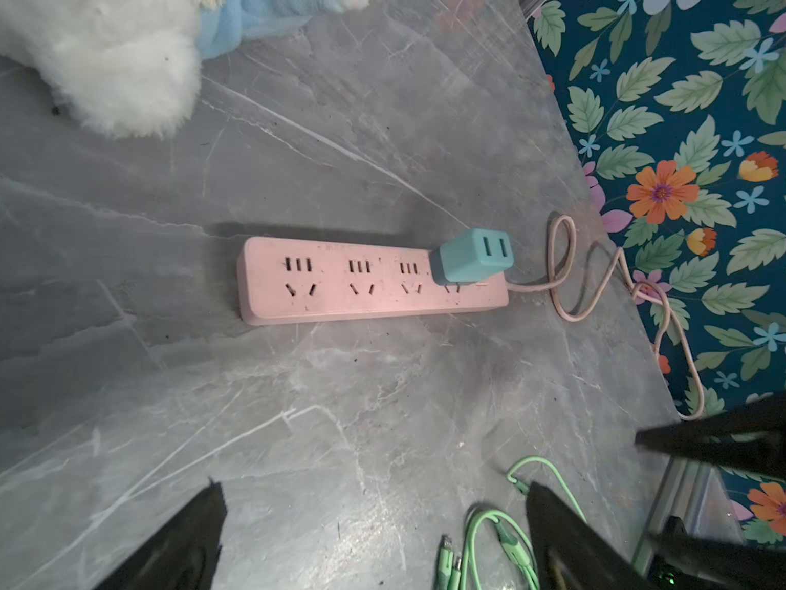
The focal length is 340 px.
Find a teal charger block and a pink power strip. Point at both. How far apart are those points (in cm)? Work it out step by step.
Teal charger block: pixel (475, 254), depth ≈ 22.9 cm
Pink power strip: pixel (301, 280), depth ≈ 20.1 cm
Difference across the image ≈ 11.1 cm
Depth difference = 22.9 - 20.1 = 2.8 cm
Straight-line distance = √(difference across the image² + depth difference²) = √(11.1² + 2.8²) = 11.4 cm
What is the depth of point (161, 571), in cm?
6.6
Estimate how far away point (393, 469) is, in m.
0.240
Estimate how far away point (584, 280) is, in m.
0.471
